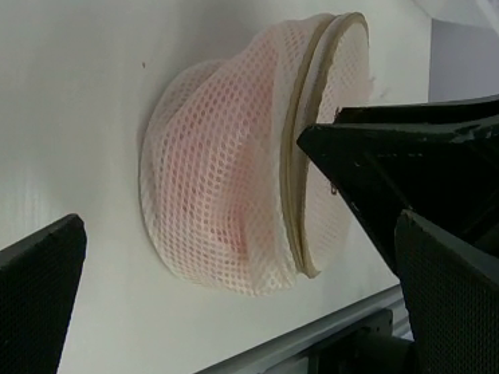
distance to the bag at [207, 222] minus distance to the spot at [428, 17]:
-46 centimetres
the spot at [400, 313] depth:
72 centimetres
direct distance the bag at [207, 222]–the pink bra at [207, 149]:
4 centimetres
